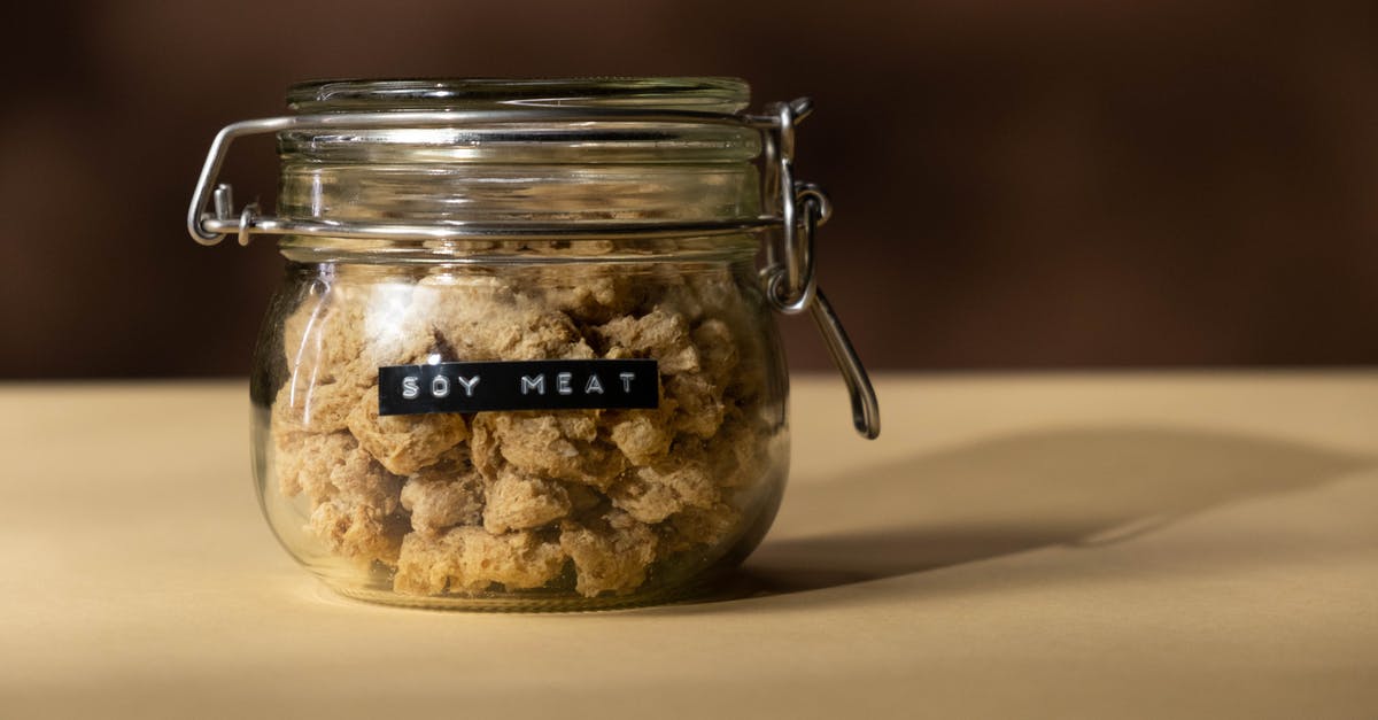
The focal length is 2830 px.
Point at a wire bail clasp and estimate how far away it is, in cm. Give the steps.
Location: (799, 258)
Opposite edges: (772, 107), (866, 438)
Apparent size = √((866 - 772)² + (438 - 107)²) = 344 px
True size ≈ 6.7 cm
Depth = focal length × true size / apparent size = 2830 × 6.7 / 344 = 55.1 cm
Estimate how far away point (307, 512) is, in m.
0.529
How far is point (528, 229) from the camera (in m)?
0.508
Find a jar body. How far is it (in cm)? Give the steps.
Location: (521, 461)
Opposite edges: (256, 432), (786, 424)
Apparent size = √((786 - 256)² + (432 - 424)²) = 530 px
True size ≈ 9.6 cm
Depth = focal length × true size / apparent size = 2830 × 9.6 / 530 = 51.3 cm
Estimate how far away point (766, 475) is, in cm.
53.2
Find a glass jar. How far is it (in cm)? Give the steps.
Location: (525, 338)
Opposite edges: (255, 377), (818, 294)
Apparent size = √((818 - 255)² + (377 - 294)²) = 569 px
True size ≈ 10.3 cm
Depth = focal length × true size / apparent size = 2830 × 10.3 / 569 = 51.2 cm
